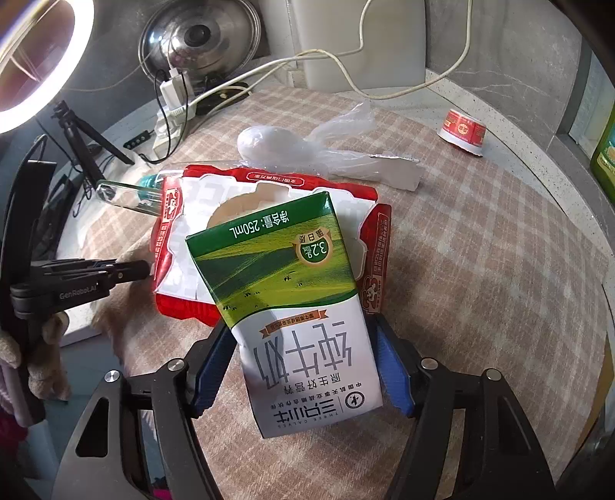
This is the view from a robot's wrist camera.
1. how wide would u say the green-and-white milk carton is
Approx. 55 millimetres
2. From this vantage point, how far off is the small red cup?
Approx. 215 millimetres
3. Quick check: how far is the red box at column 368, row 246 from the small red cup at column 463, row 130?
Approx. 236 millimetres
